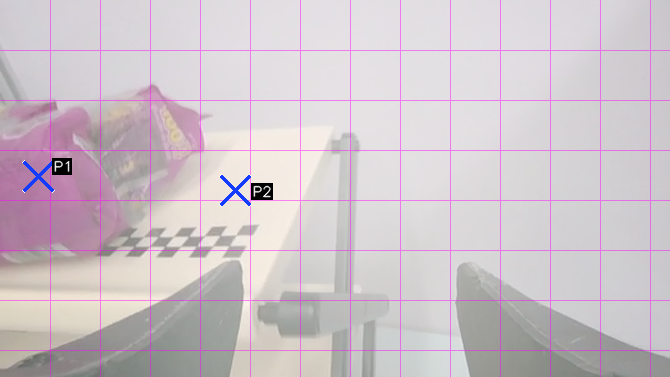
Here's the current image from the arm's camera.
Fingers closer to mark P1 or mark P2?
mark P1
